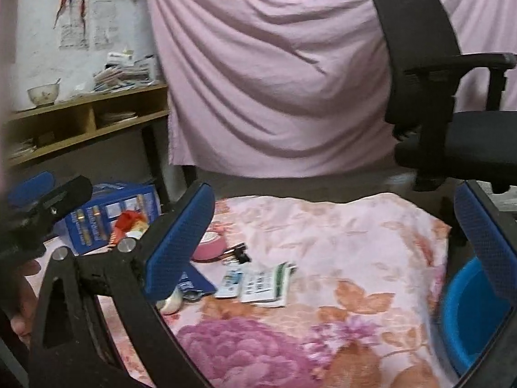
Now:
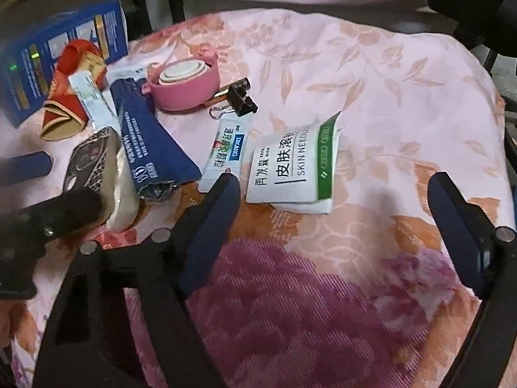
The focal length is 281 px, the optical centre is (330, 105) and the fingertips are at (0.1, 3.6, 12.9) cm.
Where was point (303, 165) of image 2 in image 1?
[269, 283]
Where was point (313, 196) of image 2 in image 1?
[273, 296]
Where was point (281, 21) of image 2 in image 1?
[265, 205]
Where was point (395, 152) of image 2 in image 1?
[326, 276]
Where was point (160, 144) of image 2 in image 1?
[193, 273]
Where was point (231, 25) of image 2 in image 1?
[234, 209]
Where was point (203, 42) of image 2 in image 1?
[216, 220]
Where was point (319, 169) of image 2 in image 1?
[276, 283]
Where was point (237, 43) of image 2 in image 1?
[237, 221]
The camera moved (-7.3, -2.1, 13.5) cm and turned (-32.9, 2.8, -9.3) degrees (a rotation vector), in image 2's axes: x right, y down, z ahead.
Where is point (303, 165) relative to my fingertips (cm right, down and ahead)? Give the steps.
Same point in image 1: (269, 283)
Lens distortion: too large to triangulate
Estimated depth ≈ 14.3 cm
Right of the camera = (x - centre x) * depth / focal length = (303 - 330) * 14.3 / 281 = -1.4 cm
Down from the camera = (y - centre y) * depth / focal length = (165 - 105) * 14.3 / 281 = 3.1 cm
Offset = (right, down, depth) - fingertips = (-1.4, 3.1, 14.3) - (0.1, 3.6, 12.9) = (-1.5, -0.5, 1.4) cm
If I closed now, would that point be between the fingertips? maybe
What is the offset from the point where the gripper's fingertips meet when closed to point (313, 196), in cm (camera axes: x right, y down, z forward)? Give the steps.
Same point in image 1: (273, 296)
Lens distortion: too large to triangulate
Estimated depth ≈ 13.2 cm
Right of the camera = (x - centre x) * depth / focal length = (313 - 330) * 13.2 / 281 = -0.8 cm
Down from the camera = (y - centre y) * depth / focal length = (196 - 105) * 13.2 / 281 = 4.3 cm
Offset = (right, down, depth) - fingertips = (-0.8, 4.3, 13.2) - (0.1, 3.6, 12.9) = (-0.9, 0.7, 0.3) cm
If I closed now, would that point be between the fingertips? yes
